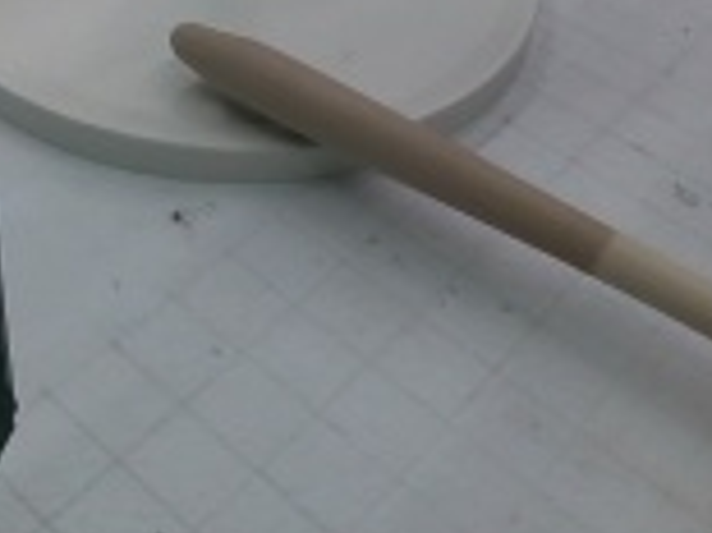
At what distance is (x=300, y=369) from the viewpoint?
23.9 centimetres

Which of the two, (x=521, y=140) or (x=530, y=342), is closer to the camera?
(x=530, y=342)

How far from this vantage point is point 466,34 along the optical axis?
1.029 ft

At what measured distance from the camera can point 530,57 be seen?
0.327 metres

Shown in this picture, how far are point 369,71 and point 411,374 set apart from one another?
3.93 inches

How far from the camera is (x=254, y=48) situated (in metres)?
0.264

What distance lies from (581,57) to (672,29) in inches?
1.64

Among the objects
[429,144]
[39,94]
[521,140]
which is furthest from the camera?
[521,140]

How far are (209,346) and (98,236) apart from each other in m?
0.045

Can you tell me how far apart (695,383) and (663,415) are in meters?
0.014

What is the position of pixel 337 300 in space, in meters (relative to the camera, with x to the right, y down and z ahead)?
(-0.005, 0.008, 0.254)

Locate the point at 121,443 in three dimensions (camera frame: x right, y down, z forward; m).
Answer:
(-0.052, 0.039, 0.221)

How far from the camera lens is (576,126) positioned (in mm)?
308

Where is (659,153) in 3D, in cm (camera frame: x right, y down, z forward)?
(9.1, -3.4, 30.5)

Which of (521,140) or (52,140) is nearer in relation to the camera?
(52,140)

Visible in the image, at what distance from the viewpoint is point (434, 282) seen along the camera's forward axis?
0.857 ft

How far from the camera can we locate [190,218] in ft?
0.867

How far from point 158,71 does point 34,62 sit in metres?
0.036

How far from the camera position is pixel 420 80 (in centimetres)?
29.6

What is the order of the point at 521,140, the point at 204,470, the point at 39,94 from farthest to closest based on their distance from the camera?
the point at 521,140
the point at 39,94
the point at 204,470

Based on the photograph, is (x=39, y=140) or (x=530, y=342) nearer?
(x=530, y=342)

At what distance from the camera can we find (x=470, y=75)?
300mm

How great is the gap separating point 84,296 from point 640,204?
0.157 metres
